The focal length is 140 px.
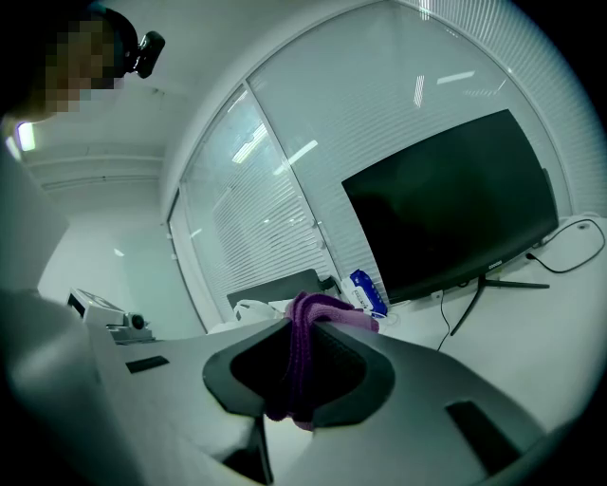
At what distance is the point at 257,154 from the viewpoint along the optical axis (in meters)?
0.682

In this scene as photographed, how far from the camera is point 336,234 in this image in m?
0.559

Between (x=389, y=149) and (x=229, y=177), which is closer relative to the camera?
(x=389, y=149)

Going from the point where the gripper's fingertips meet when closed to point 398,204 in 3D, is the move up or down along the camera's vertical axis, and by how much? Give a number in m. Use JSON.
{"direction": "up", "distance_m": 0.149}

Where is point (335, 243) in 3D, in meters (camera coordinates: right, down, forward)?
(0.126, 0.000, 0.566)

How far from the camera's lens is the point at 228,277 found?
0.983 meters

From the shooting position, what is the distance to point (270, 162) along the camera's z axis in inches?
25.55

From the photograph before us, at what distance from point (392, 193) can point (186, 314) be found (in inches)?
98.69

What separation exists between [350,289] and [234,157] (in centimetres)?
97.6

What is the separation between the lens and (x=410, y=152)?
0.896ft

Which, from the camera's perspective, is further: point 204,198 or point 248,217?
point 204,198

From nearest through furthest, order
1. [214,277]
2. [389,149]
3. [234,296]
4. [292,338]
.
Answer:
[292,338], [389,149], [234,296], [214,277]

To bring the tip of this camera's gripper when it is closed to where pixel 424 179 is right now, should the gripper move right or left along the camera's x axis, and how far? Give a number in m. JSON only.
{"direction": "right", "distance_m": 0.297}

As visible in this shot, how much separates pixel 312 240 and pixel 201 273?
4.114 ft

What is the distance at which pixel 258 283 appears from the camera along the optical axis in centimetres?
81.6

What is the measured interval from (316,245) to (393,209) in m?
0.342

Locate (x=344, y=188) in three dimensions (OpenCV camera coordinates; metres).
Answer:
(0.114, -0.153, 0.376)

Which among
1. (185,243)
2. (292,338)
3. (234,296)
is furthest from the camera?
(185,243)

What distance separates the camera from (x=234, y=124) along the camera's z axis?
74.1 cm

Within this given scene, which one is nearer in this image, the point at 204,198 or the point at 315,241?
the point at 315,241

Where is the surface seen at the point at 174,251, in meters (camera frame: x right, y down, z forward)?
(-1.899, 0.113, 1.676)

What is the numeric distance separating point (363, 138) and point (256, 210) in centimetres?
60.5

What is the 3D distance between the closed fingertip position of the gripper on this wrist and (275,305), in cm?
57.8

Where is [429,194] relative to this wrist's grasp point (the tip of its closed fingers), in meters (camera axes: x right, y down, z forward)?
(0.306, -0.171, 0.161)

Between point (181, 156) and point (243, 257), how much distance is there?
4.622 ft

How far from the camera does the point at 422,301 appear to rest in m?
0.403

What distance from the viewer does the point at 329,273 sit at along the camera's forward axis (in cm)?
58.9
